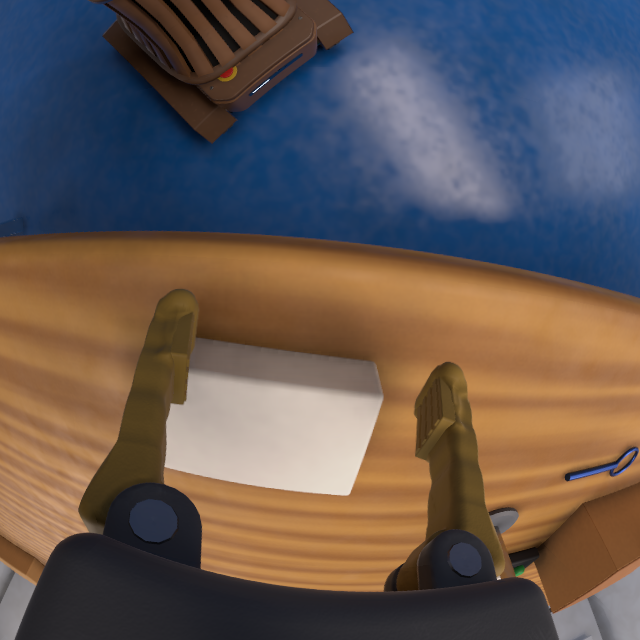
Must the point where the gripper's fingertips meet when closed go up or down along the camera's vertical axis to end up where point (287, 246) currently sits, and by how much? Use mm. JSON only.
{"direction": "up", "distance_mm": 55}

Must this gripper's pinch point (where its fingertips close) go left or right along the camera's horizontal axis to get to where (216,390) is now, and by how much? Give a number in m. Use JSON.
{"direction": "left", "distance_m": 0.051}

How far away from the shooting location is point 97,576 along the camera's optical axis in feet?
0.079

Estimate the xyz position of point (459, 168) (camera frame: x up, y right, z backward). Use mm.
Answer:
(429, 395, -786)

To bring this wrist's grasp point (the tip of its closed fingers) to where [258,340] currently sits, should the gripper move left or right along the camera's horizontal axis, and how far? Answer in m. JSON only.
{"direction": "left", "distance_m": 0.033}

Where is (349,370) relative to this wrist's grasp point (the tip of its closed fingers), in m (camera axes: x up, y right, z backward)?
(-0.012, 0.018, -0.038)

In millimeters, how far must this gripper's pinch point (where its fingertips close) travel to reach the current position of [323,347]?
49

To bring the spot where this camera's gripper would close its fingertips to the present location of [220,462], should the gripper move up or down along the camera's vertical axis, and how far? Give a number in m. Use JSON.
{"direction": "down", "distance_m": 0.073}

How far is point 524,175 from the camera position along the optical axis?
77.7 centimetres

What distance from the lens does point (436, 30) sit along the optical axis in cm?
60.5

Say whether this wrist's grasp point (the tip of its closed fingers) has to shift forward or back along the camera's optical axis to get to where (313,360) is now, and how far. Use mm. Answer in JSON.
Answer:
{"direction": "forward", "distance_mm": 42}

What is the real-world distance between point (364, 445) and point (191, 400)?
0.321 feet

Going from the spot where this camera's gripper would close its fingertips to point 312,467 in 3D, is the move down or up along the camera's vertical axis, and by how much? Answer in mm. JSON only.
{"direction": "down", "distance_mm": 73}

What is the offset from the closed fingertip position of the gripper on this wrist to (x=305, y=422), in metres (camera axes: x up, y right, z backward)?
(-0.039, -0.006, -0.028)

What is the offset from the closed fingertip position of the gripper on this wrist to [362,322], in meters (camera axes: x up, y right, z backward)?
(0.013, 0.025, -0.041)

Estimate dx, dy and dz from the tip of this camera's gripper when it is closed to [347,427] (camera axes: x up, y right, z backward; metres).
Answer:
(-0.042, 0.016, -0.029)

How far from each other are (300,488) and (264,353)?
0.306ft

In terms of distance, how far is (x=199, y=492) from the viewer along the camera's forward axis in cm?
25.3

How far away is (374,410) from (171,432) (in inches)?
4.68

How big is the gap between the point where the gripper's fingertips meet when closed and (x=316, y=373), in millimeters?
33
